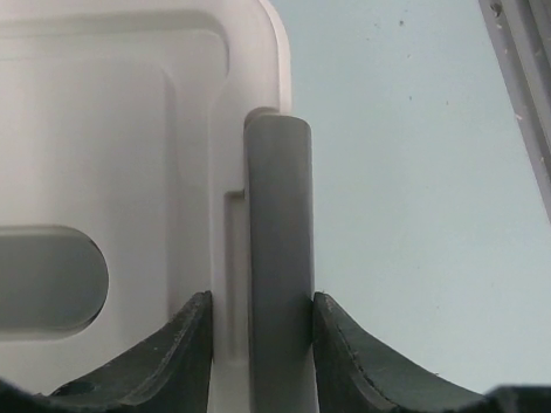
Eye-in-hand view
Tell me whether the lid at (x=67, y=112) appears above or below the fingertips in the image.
In the image, the lid at (x=67, y=112) is above the fingertips.
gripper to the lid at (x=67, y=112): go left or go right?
Compared with the jaws, the lid at (x=67, y=112) is off to the left.
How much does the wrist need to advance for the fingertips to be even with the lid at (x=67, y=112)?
In the gripper's forward direction, the gap from the tips to the lid at (x=67, y=112) measures 58 millimeters.
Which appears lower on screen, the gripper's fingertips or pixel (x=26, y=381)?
Pixel (x=26, y=381) is lower in the 2D image.
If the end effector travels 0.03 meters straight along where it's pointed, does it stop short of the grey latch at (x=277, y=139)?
yes
